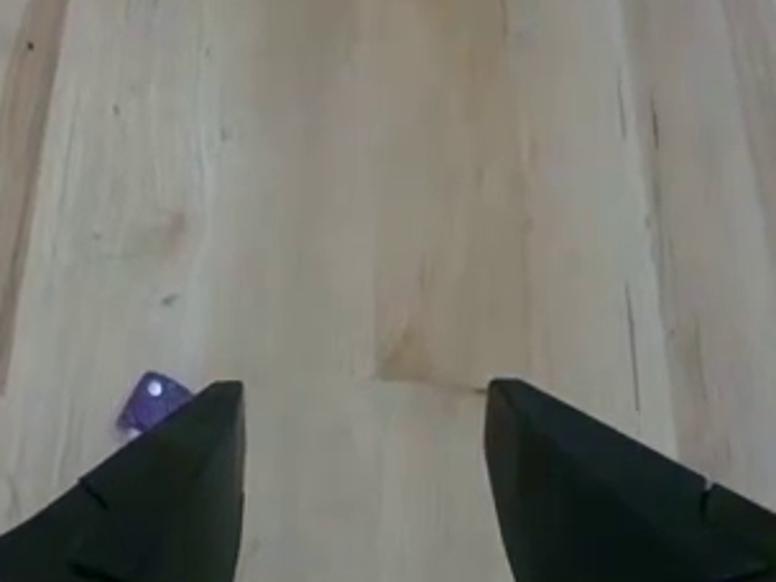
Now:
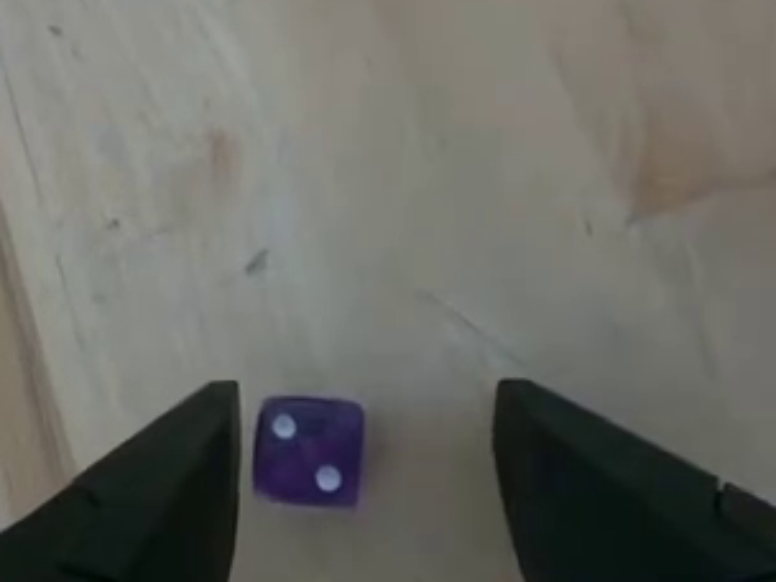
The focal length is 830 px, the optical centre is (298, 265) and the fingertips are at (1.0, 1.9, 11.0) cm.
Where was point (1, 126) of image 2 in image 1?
[57, 149]
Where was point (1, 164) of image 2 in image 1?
[46, 171]
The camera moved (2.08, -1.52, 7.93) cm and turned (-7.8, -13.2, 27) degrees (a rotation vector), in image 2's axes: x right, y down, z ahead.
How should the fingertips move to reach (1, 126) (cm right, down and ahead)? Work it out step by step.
Same point in image 1: (57, 149)
Lens distortion: small
With the camera's turn undone = (57, 149) rotated by (7.8, 13.2, -27) degrees = (194, 119)
Parallax in x = 194 - 1 = 193 px
Pixels from centre = 194 - 298 = -104 px
Depth = (focal length * move right - pixels from centre * move ahead) / parallax = (830 * 2.08 - (-104) * 7.93) / 193 = (1726.4 - (-824.72)) / 193 = 2551.12 / 193 = 13.2 cm
Right of the camera = (x - centre x) * depth / focal length = (1 - 298) * 13.2 / 830 = -4.7 cm
Down from the camera = (y - centre y) * depth / focal length = (126 - 265) * 13.2 / 830 = -2.2 cm
Offset = (right, down, depth) - fingertips = (-4.7, -2.2, 13.2) - (1.0, 1.9, 11.0) = (-5.7, -4.1, 2.2) cm
Is that point where the fingertips would close? no
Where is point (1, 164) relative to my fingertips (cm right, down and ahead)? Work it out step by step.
Same point in image 1: (46, 171)
Lens distortion: small
With the camera's turn undone = (46, 171) rotated by (7.8, 13.2, -27) degrees = (196, 144)
Parallax in x = 196 - 1 = 195 px
Pixels from centre = 196 - 298 = -102 px
Depth = (focal length * move right - pixels from centre * move ahead) / parallax = (830 * 2.08 - (-102) * 7.93) / 195 = (1726.4 - (-808.86)) / 195 = 2535.26 / 195 = 13.0 cm
Right of the camera = (x - centre x) * depth / focal length = (1 - 298) * 13.0 / 830 = -4.7 cm
Down from the camera = (y - centre y) * depth / focal length = (164 - 265) * 13.0 / 830 = -1.6 cm
Offset = (right, down, depth) - fingertips = (-4.7, -1.6, 13.0) - (1.0, 1.9, 11.0) = (-5.7, -3.5, 2.0) cm
Is that point where the fingertips would close? no
